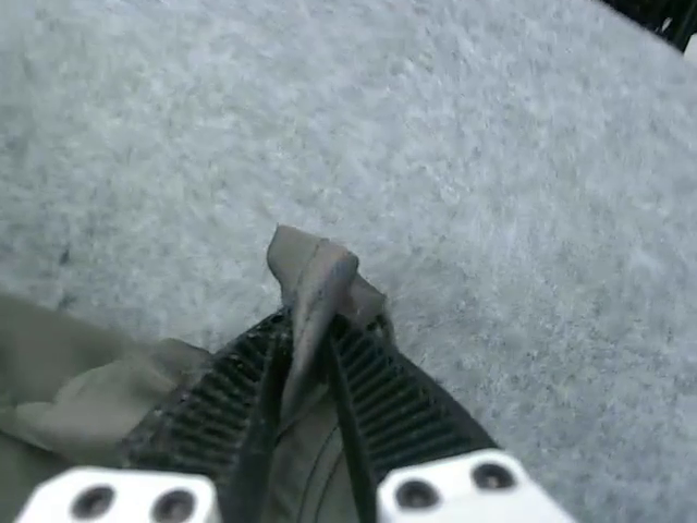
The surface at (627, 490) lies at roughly 0.206 m from the camera.
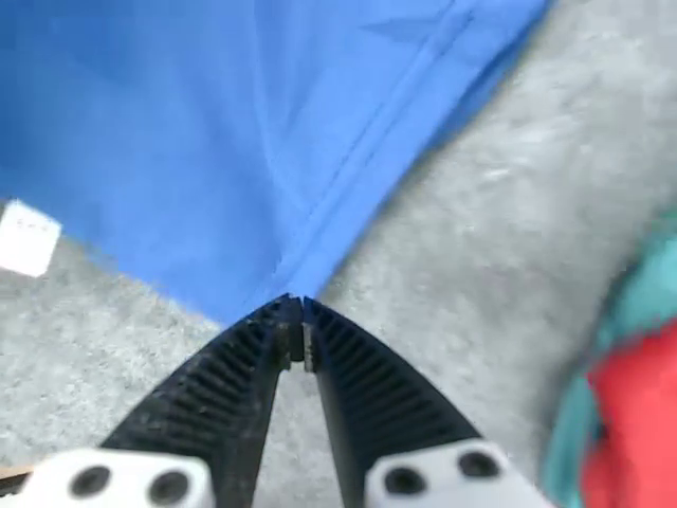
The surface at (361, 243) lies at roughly 0.167 m from the camera.
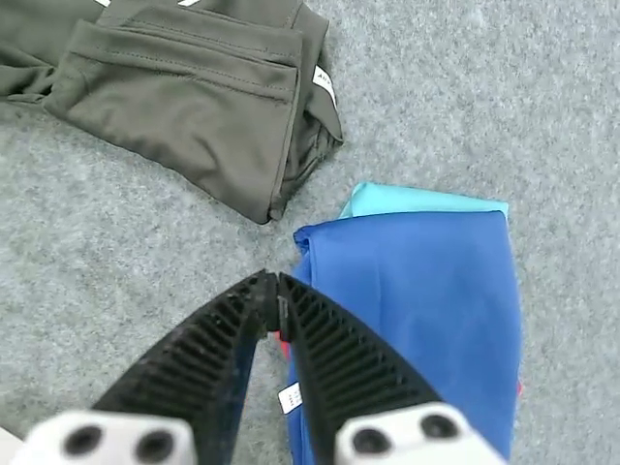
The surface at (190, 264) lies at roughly 0.279 m from the camera.
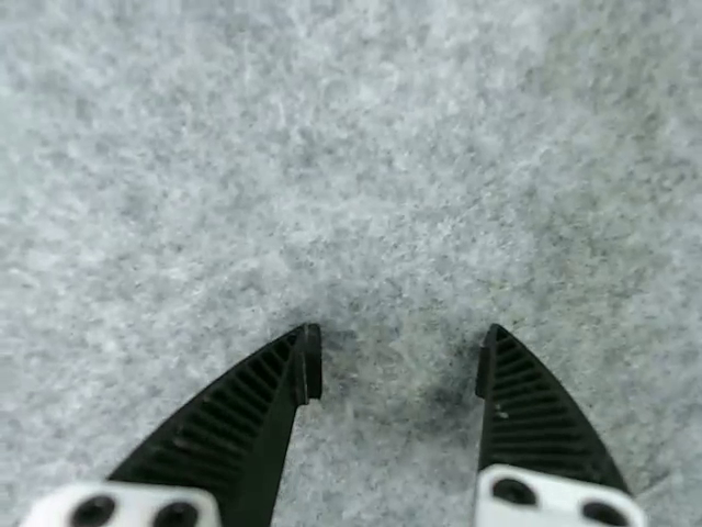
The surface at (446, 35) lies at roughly 0.101 m from the camera.
